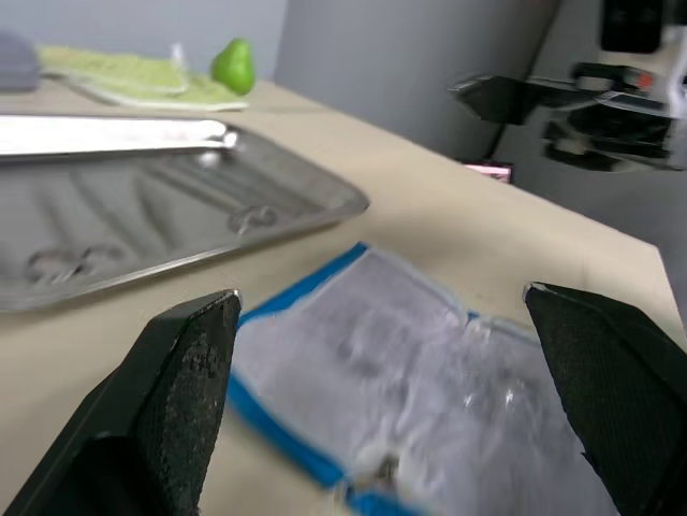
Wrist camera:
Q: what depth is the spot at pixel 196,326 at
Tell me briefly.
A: The spot at pixel 196,326 has a depth from the camera of 0.075 meters.
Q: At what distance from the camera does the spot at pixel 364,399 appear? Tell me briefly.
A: The range from the camera to the spot at pixel 364,399 is 0.188 meters.
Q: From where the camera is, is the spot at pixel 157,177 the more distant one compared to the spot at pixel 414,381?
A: Yes
